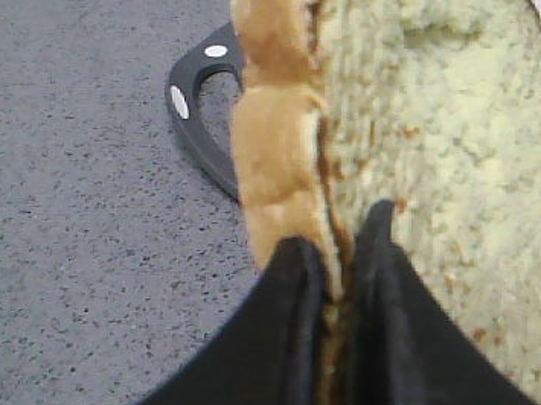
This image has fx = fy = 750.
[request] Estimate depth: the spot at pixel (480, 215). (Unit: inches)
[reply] approximately 5.8 in
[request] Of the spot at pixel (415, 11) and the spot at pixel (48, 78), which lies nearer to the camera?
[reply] the spot at pixel (415, 11)
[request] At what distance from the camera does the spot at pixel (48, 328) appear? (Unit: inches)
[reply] approximately 14.4 in
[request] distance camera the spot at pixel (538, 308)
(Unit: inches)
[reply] approximately 6.1 in
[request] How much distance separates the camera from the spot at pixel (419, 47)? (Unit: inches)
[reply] approximately 5.7 in
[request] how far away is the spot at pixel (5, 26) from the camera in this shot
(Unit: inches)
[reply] approximately 23.0 in
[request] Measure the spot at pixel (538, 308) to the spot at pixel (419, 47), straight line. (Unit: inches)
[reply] approximately 2.4 in
